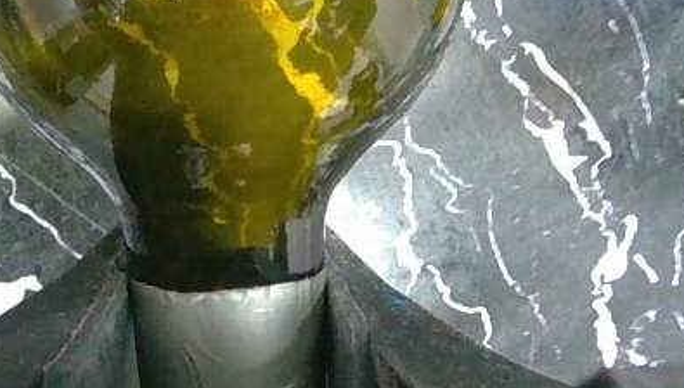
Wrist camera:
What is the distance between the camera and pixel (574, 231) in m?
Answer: 0.234
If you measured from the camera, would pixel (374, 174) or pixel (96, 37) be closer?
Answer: pixel (96, 37)
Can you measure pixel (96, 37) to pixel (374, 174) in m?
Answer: 0.131
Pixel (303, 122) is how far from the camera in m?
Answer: 0.092
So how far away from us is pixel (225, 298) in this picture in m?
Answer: 0.100
